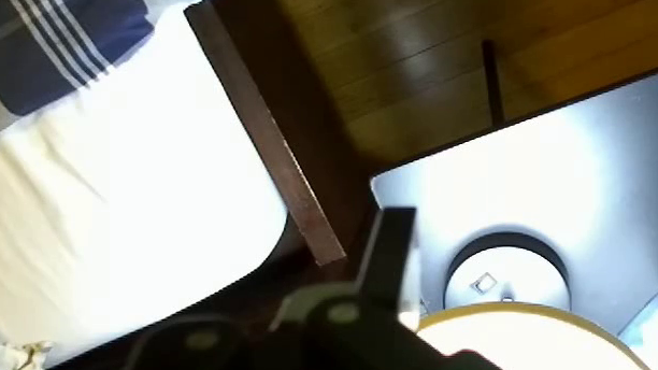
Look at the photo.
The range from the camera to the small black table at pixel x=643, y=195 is 27 in.
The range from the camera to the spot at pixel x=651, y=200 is 27 in.
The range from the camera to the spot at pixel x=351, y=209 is 42 in.
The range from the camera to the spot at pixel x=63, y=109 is 32 in.
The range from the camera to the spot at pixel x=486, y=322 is 20 in.
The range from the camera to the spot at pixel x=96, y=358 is 40 in.
